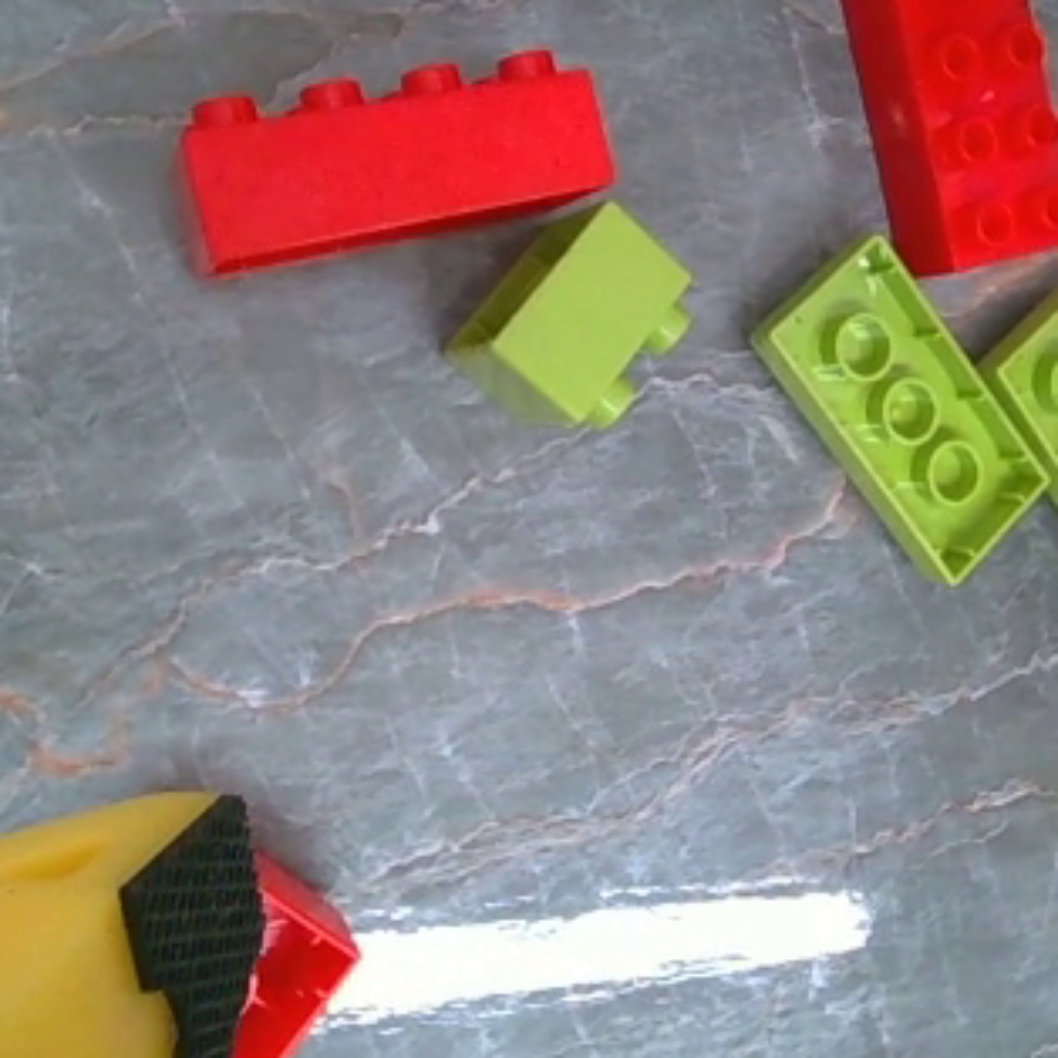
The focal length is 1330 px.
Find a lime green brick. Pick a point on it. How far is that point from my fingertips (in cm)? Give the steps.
Where the fingertips would meet: pixel (701, 861), depth: about 9.4 cm
Lime green brick: pixel (860, 348), depth: about 25.8 cm
Ahead = object depth - fingertip depth = 25.8 - 9.4 = 16.4 cm
Right of the fingertips: about 3.3 cm
Down from the fingertips: about -3.9 cm
Distance = sqrt(ahead^2 + right^2 + down^2) = sqrt(16.4^2 + 3.3^2 + (-3.9)^2) = 17.2 cm
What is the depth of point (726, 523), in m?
0.254
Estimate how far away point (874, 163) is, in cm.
26.9
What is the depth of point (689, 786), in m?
0.249
